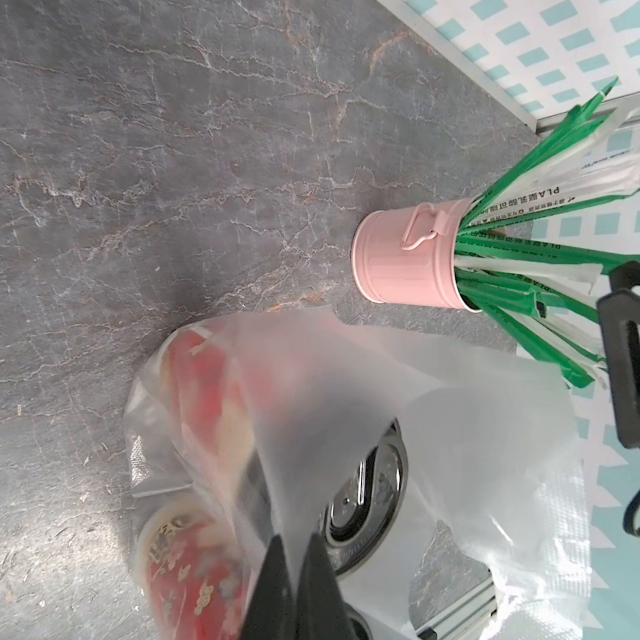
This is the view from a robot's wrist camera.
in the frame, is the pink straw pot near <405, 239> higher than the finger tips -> Yes.
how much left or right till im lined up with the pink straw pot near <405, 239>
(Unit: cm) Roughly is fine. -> Approximately 10 centimetres to the right.
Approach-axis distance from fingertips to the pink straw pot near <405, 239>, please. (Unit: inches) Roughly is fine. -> Around 11 inches forward.
